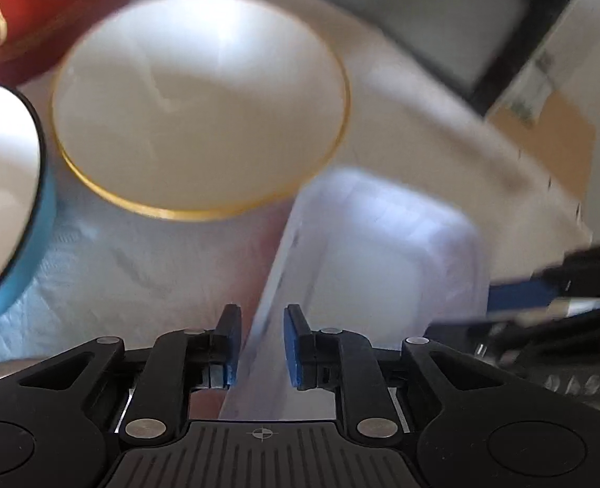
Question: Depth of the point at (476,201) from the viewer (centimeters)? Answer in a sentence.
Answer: The camera sees the point at (476,201) at a depth of 26.2 cm.

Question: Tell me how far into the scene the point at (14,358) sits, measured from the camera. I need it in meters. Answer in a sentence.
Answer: The z-distance from the camera to the point at (14,358) is 0.168 m.

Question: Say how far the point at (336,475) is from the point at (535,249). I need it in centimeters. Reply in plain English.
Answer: Straight-line distance, the point at (336,475) to the point at (535,249): 27.4 cm.

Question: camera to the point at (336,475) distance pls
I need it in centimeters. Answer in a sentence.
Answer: The point at (336,475) is at a depth of 5.2 cm.

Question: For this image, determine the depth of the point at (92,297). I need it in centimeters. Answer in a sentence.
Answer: Relative to the camera, the point at (92,297) sits at a depth of 19.2 cm.

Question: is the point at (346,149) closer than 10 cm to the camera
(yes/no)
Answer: No

